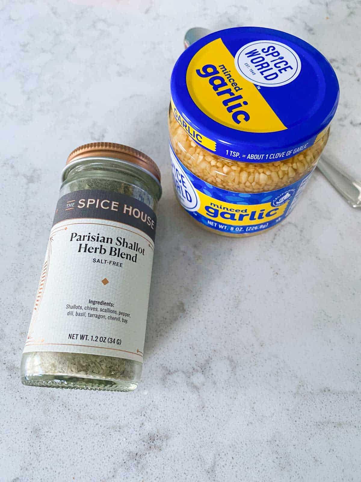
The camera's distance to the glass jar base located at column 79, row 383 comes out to 0.262m.
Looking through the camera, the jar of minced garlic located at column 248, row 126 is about 0.264m away.
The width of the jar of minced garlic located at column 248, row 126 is 0.070m.
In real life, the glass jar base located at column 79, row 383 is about 0.049m long.
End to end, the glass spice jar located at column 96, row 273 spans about 0.106m.
